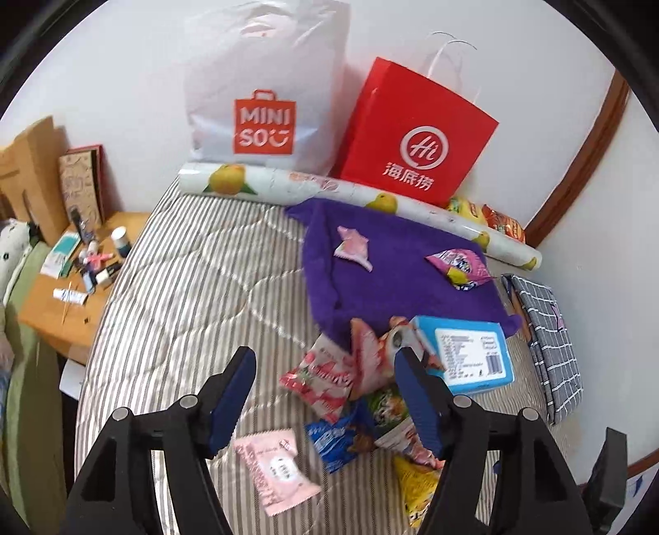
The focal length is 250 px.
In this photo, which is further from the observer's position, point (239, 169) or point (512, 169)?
point (512, 169)

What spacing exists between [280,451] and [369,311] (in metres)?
0.193

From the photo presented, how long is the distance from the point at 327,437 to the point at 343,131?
48.4 cm

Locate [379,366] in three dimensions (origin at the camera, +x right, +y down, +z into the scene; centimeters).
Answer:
(4.6, 7.0, 20.6)

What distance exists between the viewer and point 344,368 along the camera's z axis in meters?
0.247

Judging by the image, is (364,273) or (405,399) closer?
(405,399)

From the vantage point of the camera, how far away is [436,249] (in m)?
0.431

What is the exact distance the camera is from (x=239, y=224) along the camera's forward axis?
342mm

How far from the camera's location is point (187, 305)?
250 mm

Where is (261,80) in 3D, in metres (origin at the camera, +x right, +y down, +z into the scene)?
(-0.082, -0.264, 0.238)

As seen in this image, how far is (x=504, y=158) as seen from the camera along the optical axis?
46.4 cm

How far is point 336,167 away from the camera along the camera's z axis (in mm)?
430

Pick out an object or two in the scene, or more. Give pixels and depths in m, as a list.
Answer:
- striped bed (185,288): 0.260 m
- blue box (465,354): 0.242 m

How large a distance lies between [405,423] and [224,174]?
37.8 cm

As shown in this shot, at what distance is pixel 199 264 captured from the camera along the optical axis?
285 mm

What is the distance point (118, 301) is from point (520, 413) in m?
0.347

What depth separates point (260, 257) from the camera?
0.318 meters

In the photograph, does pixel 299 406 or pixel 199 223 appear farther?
pixel 199 223
